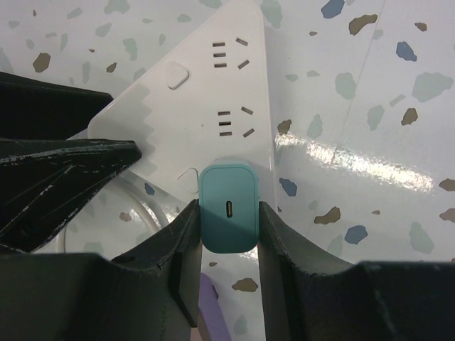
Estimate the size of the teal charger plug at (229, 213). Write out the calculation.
Actual size ≈ 4.2 cm
Endpoints: (227, 162), (231, 252)
Apparent size = √((231 - 227)² + (252 - 162)²) = 90 px
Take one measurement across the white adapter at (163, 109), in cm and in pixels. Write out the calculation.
Actual size ≈ 10.7 cm
Endpoints: (96, 115), (268, 102)
Apparent size = √((268 - 96)² + (115 - 102)²) = 172 px
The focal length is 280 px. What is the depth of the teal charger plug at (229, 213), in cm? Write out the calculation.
Distance from the camera = focal length × actual size / apparent size = 280 × 4.2 / 90 = 13.1 cm
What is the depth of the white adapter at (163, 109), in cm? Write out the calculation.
Distance from the camera = focal length × actual size / apparent size = 280 × 10.7 / 172 = 17.4 cm
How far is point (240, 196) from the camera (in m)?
0.13
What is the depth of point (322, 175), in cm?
19.7
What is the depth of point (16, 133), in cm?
16.9
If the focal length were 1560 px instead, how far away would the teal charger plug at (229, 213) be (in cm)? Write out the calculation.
Distance from the camera = focal length × actual size / apparent size = 1560 × 4.2 / 90 = 72.8 cm
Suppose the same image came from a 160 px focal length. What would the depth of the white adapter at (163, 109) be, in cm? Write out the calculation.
Distance from the camera = focal length × actual size / apparent size = 160 × 10.7 / 172 = 10.0 cm
